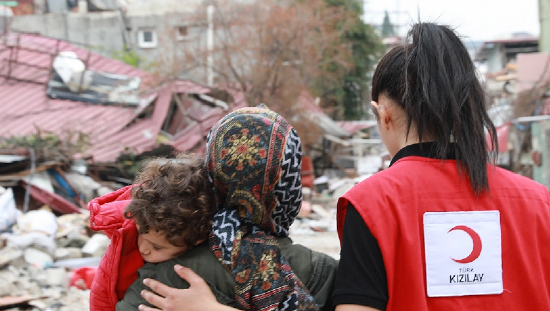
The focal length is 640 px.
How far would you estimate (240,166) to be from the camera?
139cm

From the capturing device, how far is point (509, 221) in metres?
1.35

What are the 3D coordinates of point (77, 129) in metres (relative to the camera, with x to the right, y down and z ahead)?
(-4.56, -0.60, 15.21)

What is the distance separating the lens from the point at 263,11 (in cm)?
1781

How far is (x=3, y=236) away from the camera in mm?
9074

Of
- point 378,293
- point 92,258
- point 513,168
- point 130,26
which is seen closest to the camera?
point 378,293

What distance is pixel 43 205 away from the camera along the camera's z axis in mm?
11079

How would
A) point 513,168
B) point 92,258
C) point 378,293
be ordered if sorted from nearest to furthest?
point 378,293 → point 92,258 → point 513,168

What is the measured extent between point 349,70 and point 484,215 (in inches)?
834

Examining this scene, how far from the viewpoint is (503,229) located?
53.1 inches

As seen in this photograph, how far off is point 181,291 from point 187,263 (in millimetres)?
80

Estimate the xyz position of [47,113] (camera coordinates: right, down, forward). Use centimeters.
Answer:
(-551, -101, 1605)

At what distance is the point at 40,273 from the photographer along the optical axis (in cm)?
825

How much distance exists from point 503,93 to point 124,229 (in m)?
21.4

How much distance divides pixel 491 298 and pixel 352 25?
23966mm

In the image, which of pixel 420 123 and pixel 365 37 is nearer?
pixel 420 123

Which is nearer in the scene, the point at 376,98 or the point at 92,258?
the point at 376,98

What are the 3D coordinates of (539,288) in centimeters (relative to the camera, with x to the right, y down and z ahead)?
(57, 29, 134)

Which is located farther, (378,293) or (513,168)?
(513,168)

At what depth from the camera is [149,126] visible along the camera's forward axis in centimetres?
1623

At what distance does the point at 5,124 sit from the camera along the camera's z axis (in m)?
15.5

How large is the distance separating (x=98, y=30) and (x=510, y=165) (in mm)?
15568

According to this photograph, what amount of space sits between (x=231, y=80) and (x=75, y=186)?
6606mm
